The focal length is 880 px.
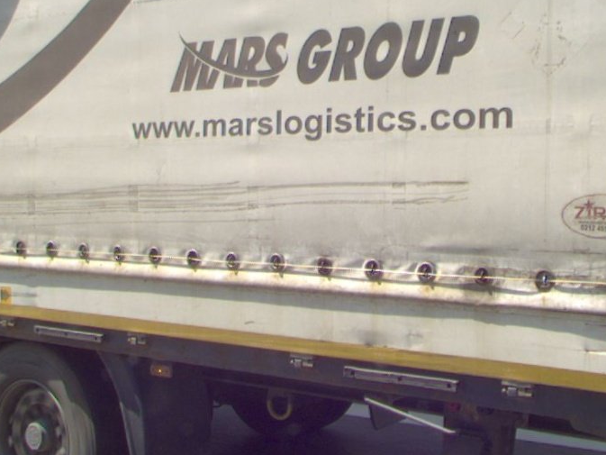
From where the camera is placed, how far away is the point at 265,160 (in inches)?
128

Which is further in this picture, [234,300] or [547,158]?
[234,300]

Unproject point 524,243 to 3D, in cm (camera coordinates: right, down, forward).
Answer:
(68, 5, 272)

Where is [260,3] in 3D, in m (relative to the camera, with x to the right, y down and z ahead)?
(-0.15, -0.79, 3.22)

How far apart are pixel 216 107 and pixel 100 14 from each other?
727mm

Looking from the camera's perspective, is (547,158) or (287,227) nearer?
(547,158)

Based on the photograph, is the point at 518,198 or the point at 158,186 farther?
the point at 158,186

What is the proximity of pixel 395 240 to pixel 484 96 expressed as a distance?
21.1 inches

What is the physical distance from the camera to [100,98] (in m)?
3.67

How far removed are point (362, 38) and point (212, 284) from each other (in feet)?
3.47

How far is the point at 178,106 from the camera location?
11.3ft

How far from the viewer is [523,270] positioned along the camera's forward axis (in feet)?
8.91

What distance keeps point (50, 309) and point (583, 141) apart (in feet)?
7.84

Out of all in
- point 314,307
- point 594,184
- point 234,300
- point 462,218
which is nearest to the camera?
point 594,184

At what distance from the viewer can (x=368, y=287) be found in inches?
119

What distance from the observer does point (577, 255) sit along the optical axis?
2.62 meters

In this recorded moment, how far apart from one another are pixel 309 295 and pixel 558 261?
90 cm

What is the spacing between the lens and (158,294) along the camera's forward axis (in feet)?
11.6

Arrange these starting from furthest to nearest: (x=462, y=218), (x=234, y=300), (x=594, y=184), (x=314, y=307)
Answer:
(x=234, y=300) > (x=314, y=307) > (x=462, y=218) > (x=594, y=184)

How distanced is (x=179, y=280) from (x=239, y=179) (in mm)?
469

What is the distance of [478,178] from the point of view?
280cm

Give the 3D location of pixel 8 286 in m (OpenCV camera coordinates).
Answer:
(-1.32, 0.25, 4.00)

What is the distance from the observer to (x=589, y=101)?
8.58 ft
